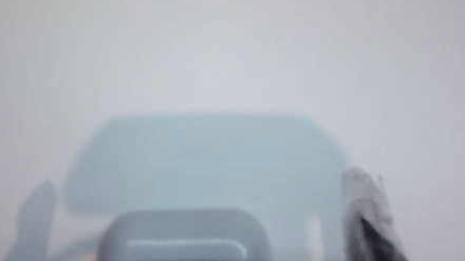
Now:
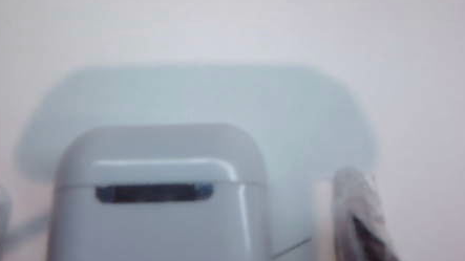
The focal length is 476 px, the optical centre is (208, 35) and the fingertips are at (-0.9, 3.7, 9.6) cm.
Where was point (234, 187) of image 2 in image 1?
out of view
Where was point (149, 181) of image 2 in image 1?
out of view
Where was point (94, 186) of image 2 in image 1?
out of view
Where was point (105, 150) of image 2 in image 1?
[139, 231]
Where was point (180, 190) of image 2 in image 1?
out of view
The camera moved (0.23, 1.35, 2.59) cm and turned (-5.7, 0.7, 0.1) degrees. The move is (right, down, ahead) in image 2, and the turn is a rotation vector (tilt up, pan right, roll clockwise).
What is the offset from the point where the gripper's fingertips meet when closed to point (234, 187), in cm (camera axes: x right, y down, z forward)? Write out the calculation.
Match in image 1: out of view, so can't triangulate
Estimated depth: about 9.4 cm
Right of the camera = (x - centre x) * depth / focal length = (234 - 208) * 9.4 / 476 = 0.5 cm
Down from the camera = (y - centre y) * depth / focal length = (187 - 35) * 9.4 / 476 = 3.0 cm
Offset = (right, down, depth) - fingertips = (0.5, 3.0, 9.4) - (-0.9, 3.7, 9.6) = (1.4, -0.7, -0.2) cm
Is that point where the fingertips would close? yes
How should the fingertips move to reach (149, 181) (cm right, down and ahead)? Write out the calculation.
Match in image 1: out of view, so can't triangulate
Estimated depth: about 9.4 cm
Right of the camera = (x - centre x) * depth / focal length = (149 - 208) * 9.4 / 476 = -1.2 cm
Down from the camera = (y - centre y) * depth / focal length = (181 - 35) * 9.4 / 476 = 2.9 cm
Offset = (right, down, depth) - fingertips = (-1.2, 2.9, 9.4) - (-0.9, 3.7, 9.6) = (-0.3, -0.8, -0.2) cm
Is that point where the fingertips would close? yes
